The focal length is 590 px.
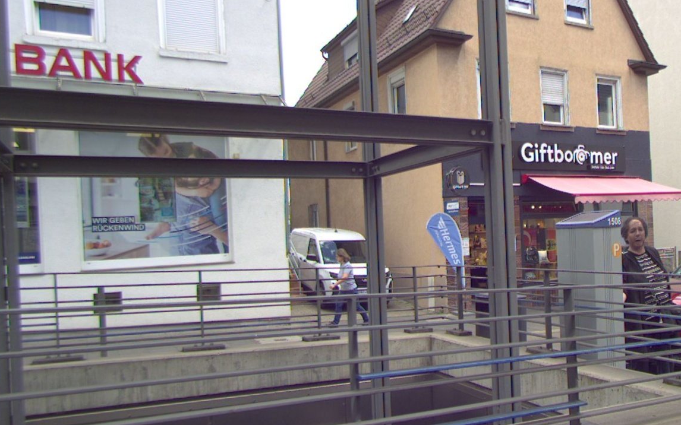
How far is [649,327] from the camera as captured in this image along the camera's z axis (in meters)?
4.56

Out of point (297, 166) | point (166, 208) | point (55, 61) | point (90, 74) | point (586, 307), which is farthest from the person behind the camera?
point (166, 208)

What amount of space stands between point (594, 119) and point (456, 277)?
1478cm

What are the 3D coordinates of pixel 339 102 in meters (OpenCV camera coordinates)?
(0.00, -0.48, 2.73)

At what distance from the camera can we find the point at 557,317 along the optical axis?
4123 mm

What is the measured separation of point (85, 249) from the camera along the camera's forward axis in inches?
436

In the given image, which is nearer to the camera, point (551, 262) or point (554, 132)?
point (551, 262)

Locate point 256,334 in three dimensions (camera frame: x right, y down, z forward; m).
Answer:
(-1.36, 1.95, 10.00)

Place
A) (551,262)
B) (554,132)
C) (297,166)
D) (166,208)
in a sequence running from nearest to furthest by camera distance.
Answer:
(551,262)
(297,166)
(166,208)
(554,132)

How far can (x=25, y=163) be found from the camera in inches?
151

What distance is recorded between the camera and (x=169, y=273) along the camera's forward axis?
11373mm

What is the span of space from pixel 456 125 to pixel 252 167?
1.81 meters

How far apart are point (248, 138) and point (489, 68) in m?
9.33

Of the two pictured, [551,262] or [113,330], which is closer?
[551,262]

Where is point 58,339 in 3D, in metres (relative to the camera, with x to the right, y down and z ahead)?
(-4.45, 1.97, 10.16)

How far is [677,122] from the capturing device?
1991 cm

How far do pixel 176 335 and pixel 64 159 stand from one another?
6.78 meters

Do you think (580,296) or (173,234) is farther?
(173,234)

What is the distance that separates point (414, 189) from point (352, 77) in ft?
33.9

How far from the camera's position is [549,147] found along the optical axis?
1473 centimetres

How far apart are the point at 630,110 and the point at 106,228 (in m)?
13.8

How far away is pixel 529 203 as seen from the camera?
1587cm

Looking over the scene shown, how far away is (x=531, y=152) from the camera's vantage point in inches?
569
